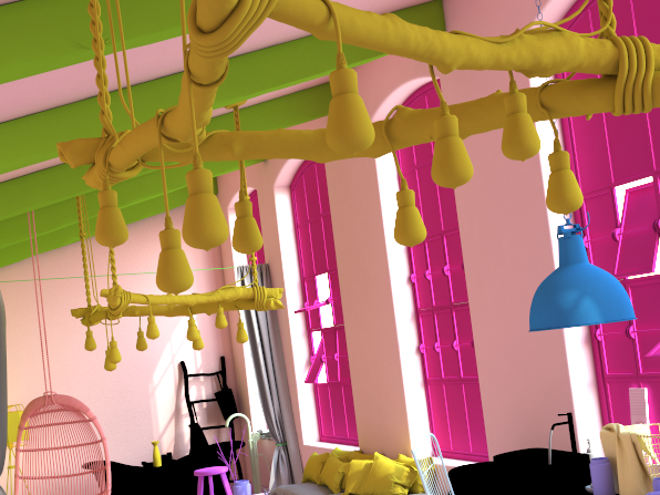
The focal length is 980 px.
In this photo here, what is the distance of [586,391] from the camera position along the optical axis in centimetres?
610

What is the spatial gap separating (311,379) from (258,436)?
5.00ft

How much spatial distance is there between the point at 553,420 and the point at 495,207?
4.84 feet

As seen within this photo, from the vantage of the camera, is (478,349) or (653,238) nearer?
(653,238)

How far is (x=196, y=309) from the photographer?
8375 mm

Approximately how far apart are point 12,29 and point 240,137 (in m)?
1.38

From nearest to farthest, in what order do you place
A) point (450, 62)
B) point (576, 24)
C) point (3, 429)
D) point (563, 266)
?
1. point (450, 62)
2. point (563, 266)
3. point (576, 24)
4. point (3, 429)

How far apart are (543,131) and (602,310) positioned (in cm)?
188

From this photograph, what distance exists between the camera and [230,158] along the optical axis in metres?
3.18

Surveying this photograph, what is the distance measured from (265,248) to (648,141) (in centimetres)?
615

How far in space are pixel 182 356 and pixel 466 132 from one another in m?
9.89

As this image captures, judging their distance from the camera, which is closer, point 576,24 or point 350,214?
point 576,24

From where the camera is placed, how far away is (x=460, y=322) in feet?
25.2

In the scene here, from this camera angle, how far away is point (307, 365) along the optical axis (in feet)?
34.9

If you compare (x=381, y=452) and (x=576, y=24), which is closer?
(x=576, y=24)

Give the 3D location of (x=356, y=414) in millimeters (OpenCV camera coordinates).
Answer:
(243, 1564, 9137)

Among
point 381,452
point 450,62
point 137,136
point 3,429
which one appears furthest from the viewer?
point 3,429

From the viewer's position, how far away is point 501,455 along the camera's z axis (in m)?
5.72

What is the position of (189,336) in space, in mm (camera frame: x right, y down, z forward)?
(-1101, 697, 7687)

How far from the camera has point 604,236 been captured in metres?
6.01

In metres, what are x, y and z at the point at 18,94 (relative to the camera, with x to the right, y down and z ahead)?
(-1.71, -0.84, 5.40)

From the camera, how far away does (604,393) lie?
6081mm

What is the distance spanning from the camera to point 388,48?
222cm
